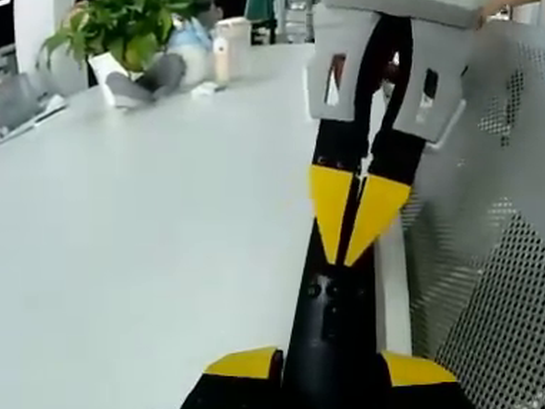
### does the camera sit more than 22 cm from the potted plant at (133, 19)
yes

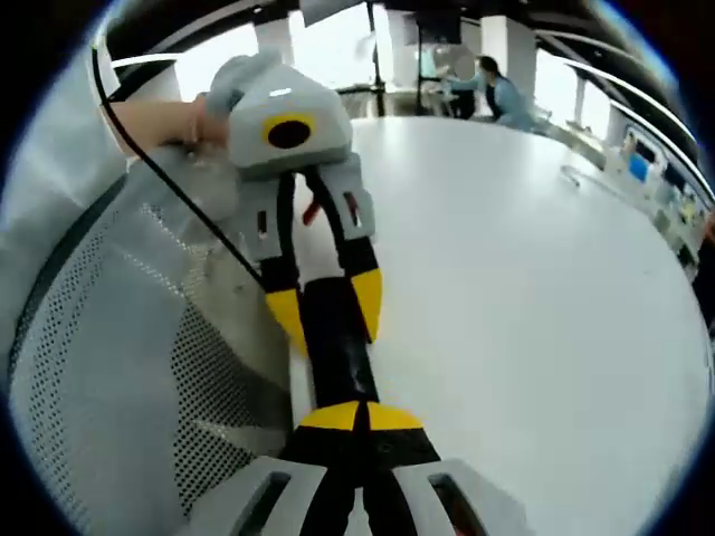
### does the camera sit more than 10 cm from the spot at (198, 318)
yes

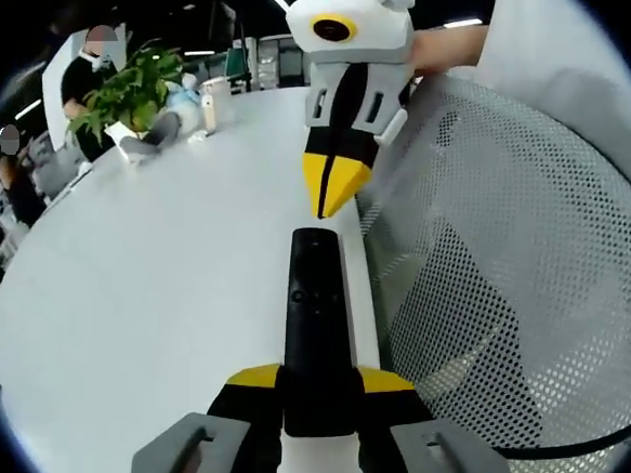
### does the camera sit more than 18 cm from the remote control at (315, 332)
no

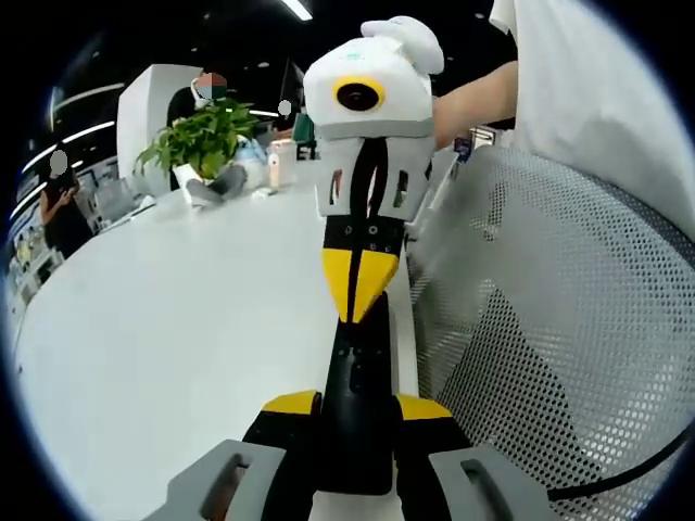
### does the camera sit more than 20 cm from the spot at (335, 390)
no

